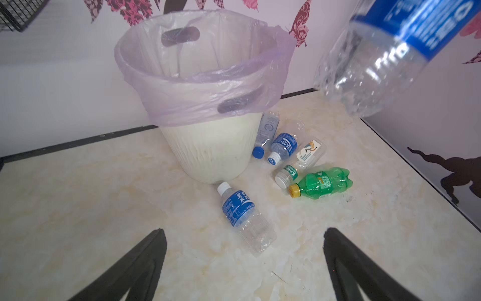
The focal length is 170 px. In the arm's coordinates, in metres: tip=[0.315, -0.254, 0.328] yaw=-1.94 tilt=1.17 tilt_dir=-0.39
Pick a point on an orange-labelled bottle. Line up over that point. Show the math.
Orange-labelled bottle: at (309, 153)
Where the gripper would land: (234, 280)
Offset right in the picture ≈ 0.197 m
Offset up in the picture ≈ 0.249 m
Picture right, in the arm's axes = (cos(yaw), sin(yaw)) = (cos(-1.94), sin(-1.94)) = (-0.361, -0.933)
Picture up, in the arm's axes = (-sin(yaw), cos(yaw)) = (0.933, -0.361)
Move = offset right * picture right + offset up * picture up = 0.197 * (-0.361, -0.933) + 0.249 * (0.933, -0.361) = (0.161, -0.274) m
New position = tip + move = (0.315, -0.254) + (0.161, -0.274) = (0.476, -0.528) m
Length of the move = sqrt(0.161^2 + (-0.274)^2) = 0.318 m
Lined up to begin with (within 0.02 m)? 0.318 >= 0.02, so no
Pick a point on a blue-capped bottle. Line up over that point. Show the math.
Blue-capped bottle: at (265, 133)
Where the gripper would land: (234, 280)
Offset right in the picture ≈ 0.086 m
Offset up in the picture ≈ 0.321 m
Picture right, in the arm's axes = (cos(yaw), sin(yaw)) = (cos(-1.94), sin(-1.94)) = (-0.361, -0.933)
Picture up, in the arm's axes = (-sin(yaw), cos(yaw)) = (0.933, -0.361)
Move = offset right * picture right + offset up * picture up = 0.086 * (-0.361, -0.933) + 0.321 * (0.933, -0.361) = (0.268, -0.196) m
New position = tip + move = (0.315, -0.254) + (0.268, -0.196) = (0.583, -0.450) m
Length of the move = sqrt(0.268^2 + (-0.196)^2) = 0.332 m
Lined up to begin with (within 0.02 m)? 0.332 >= 0.02, so no
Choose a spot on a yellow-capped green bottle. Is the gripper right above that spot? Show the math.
Yellow-capped green bottle: at (322, 182)
Where the gripper would land: (234, 280)
Offset right in the picture ≈ 0.209 m
Offset up in the picture ≈ 0.170 m
Picture right, in the arm's axes = (cos(yaw), sin(yaw)) = (cos(-1.94), sin(-1.94)) = (-0.361, -0.933)
Picture up, in the arm's axes = (-sin(yaw), cos(yaw)) = (0.933, -0.361)
Move = offset right * picture right + offset up * picture up = 0.209 * (-0.361, -0.933) + 0.170 * (0.933, -0.361) = (0.083, -0.256) m
New position = tip + move = (0.315, -0.254) + (0.083, -0.256) = (0.398, -0.510) m
Length of the move = sqrt(0.083^2 + (-0.256)^2) = 0.269 m
Lined up (within 0.02 m)? 0.269 >= 0.02, so no
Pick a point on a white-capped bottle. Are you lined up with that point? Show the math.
White-capped bottle: at (240, 211)
Where the gripper would land: (234, 280)
Offset right in the picture ≈ 0.010 m
Offset up in the picture ≈ 0.106 m
Picture right, in the arm's axes = (cos(yaw), sin(yaw)) = (cos(-1.94), sin(-1.94)) = (-0.361, -0.933)
Picture up, in the arm's axes = (-sin(yaw), cos(yaw)) = (0.933, -0.361)
Move = offset right * picture right + offset up * picture up = 0.010 * (-0.361, -0.933) + 0.106 * (0.933, -0.361) = (0.095, -0.048) m
New position = tip + move = (0.315, -0.254) + (0.095, -0.048) = (0.410, -0.302) m
Length of the move = sqrt(0.095^2 + (-0.048)^2) = 0.106 m
Lined up (within 0.02 m)? 0.106 >= 0.02, so no
